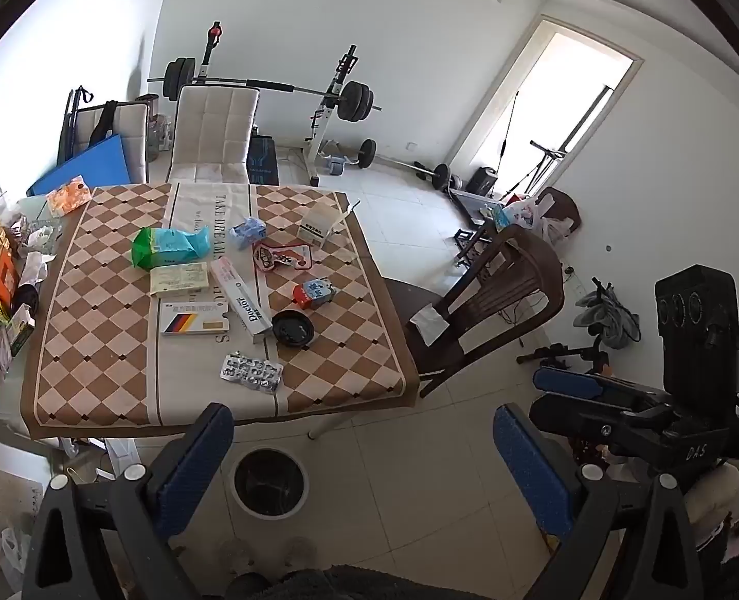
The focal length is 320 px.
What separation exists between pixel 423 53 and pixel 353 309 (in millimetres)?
2549

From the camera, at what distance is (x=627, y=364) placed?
1546mm

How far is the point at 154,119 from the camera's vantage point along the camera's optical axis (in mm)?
1520

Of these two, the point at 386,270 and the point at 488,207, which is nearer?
the point at 386,270

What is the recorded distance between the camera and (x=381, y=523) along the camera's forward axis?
3.419ft

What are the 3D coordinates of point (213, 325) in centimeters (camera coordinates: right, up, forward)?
(-31.0, -4.9, 57.7)

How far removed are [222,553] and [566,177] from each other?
3077 millimetres

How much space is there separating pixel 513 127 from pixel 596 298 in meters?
2.269

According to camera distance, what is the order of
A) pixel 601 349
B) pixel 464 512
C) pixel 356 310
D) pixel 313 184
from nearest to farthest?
pixel 356 310, pixel 464 512, pixel 601 349, pixel 313 184

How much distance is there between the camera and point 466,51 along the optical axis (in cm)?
209.3

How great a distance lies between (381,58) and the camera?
2035 millimetres

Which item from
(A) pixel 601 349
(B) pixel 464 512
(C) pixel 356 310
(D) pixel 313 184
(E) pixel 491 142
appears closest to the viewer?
(C) pixel 356 310

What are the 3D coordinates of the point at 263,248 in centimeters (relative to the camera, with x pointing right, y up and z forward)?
(-26.2, 12.9, 74.9)

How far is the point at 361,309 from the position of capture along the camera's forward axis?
76.1 centimetres

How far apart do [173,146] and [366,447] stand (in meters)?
1.648

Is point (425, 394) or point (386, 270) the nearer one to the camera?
point (425, 394)

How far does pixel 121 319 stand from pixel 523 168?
13.480ft

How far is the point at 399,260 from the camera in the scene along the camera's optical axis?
2.155m

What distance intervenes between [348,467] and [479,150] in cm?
330.8

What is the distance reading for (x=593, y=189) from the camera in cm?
181.8

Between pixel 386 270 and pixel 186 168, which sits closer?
pixel 186 168

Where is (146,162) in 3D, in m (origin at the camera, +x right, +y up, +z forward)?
(-0.949, 0.605, 1.017)

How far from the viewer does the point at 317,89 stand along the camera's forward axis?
2.141 metres
